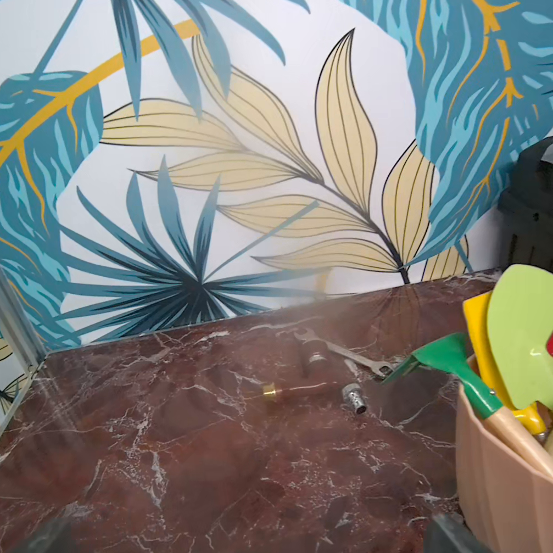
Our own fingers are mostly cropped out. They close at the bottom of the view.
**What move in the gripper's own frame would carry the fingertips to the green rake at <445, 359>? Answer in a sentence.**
In the end effector's own frame, reaching the green rake at <445, 359> takes a move of 14.3 cm right, 5.4 cm down and 16.3 cm forward.

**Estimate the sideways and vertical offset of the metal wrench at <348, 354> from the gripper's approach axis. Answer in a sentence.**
The alignment correction needed for the metal wrench at <348, 354> in the gripper's frame is 13.6 cm right and 16.8 cm down.

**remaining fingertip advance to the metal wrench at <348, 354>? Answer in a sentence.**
Along where the gripper points, the separation between its tips and the metal wrench at <348, 354> is 35.7 cm.

